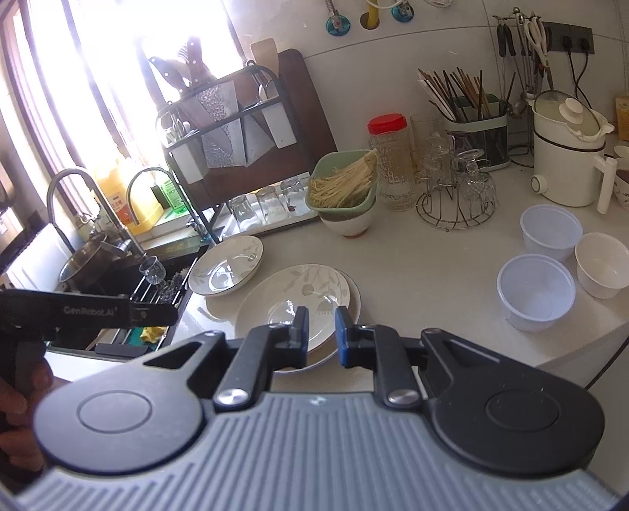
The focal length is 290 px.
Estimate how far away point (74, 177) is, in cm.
99.6
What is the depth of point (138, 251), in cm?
83.7
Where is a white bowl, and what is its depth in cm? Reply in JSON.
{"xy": [348, 226], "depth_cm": 53.6}
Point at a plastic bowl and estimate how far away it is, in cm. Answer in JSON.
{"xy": [551, 231], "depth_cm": 40.1}
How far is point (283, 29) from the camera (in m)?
0.548
